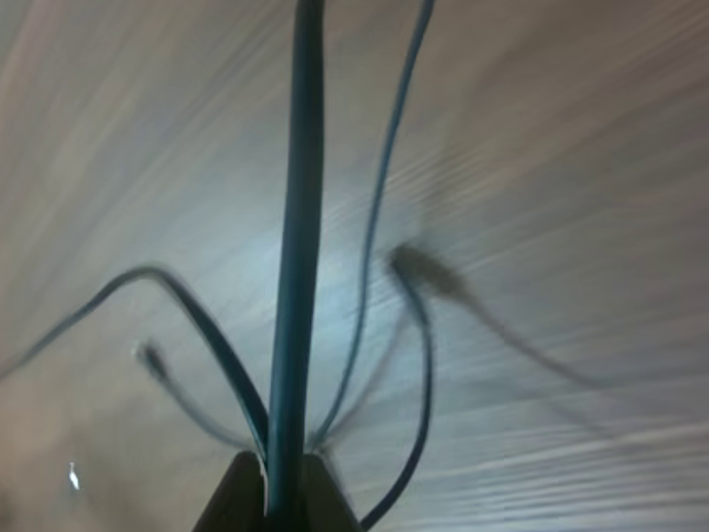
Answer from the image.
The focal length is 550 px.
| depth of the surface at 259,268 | 36 centimetres |
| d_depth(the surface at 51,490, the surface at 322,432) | 27 centimetres |
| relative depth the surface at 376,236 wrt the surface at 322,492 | 23 centimetres |
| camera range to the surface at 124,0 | 41 centimetres |
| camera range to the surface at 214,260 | 39 centimetres |
